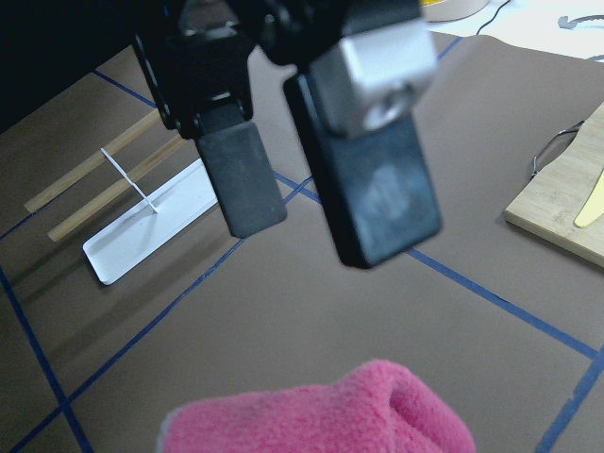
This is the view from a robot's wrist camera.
- Is the spot at pixel (111, 50) nearer to the point the photo was taken from than the spot at pixel (389, 393)? Format: JSON
- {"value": false}
- Does the spot at pixel (169, 268) or the spot at pixel (342, 281) sit farther from the camera? Format: JSON
- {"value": "spot at pixel (169, 268)"}
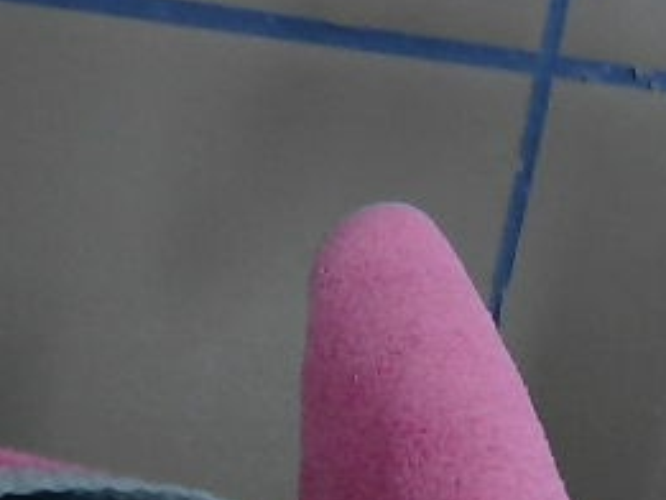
- Is the spot at pixel (95, 383) nearer to the point the photo was taken from than the spot at pixel (621, 498)? Format: JSON
- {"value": true}
